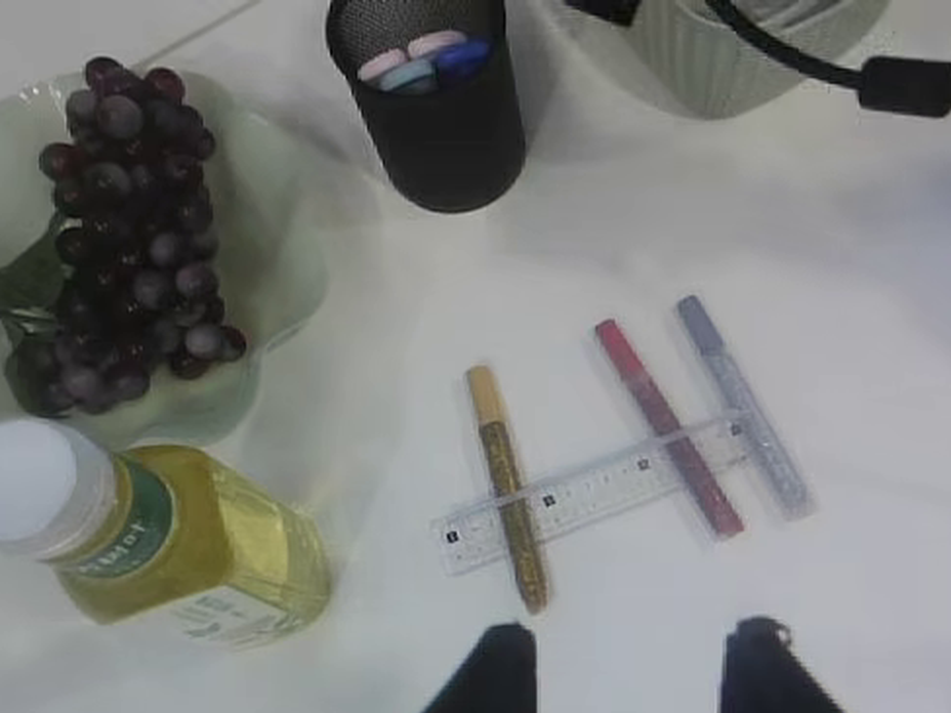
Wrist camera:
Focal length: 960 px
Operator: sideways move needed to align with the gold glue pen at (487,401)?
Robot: left: 7 cm
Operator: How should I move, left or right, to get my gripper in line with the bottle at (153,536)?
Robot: left
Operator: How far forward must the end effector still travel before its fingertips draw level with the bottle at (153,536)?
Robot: about 19 cm
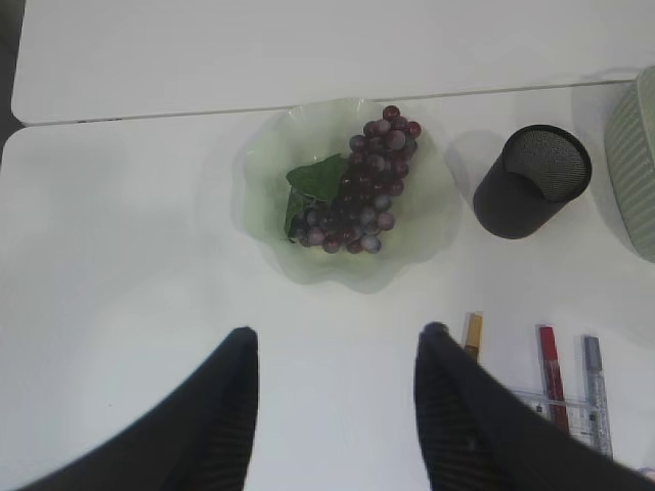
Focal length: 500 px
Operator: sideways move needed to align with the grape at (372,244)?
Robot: right: 4 cm
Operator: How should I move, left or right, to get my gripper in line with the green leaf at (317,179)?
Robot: left
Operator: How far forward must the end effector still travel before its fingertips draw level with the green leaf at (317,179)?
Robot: about 40 cm
